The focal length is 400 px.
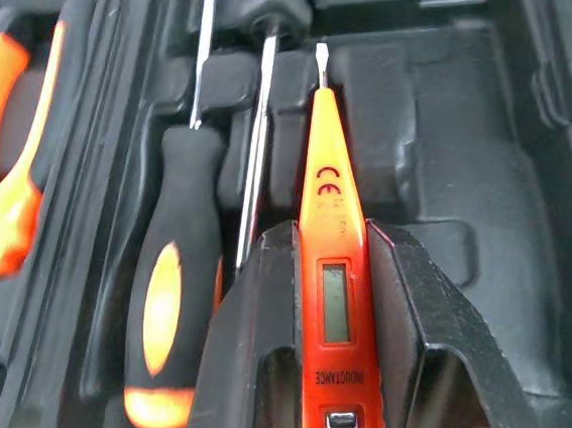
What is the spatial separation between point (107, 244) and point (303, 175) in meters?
0.056

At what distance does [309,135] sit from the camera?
0.110 m

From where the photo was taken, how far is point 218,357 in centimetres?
6.0

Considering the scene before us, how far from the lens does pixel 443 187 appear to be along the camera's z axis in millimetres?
112

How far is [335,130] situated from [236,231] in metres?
0.038

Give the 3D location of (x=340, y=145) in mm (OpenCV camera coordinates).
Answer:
(14, -18, 102)

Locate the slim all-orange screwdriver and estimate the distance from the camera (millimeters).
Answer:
(331,273), 86 millimeters

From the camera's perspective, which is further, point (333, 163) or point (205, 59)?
point (205, 59)

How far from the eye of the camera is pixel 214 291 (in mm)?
101

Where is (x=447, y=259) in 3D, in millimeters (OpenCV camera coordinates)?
(43, 12, 104)

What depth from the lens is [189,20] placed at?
0.142 metres

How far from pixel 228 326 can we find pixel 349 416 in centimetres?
3.2

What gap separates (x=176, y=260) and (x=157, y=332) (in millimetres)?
18

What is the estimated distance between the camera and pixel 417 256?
77 mm

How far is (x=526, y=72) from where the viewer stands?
0.109 m

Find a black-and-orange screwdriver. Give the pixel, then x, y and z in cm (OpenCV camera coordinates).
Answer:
(174, 294), at (-2.8, 2.0, 9.9)

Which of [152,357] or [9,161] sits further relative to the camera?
[9,161]

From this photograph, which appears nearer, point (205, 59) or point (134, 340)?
point (134, 340)

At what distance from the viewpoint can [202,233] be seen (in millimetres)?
105
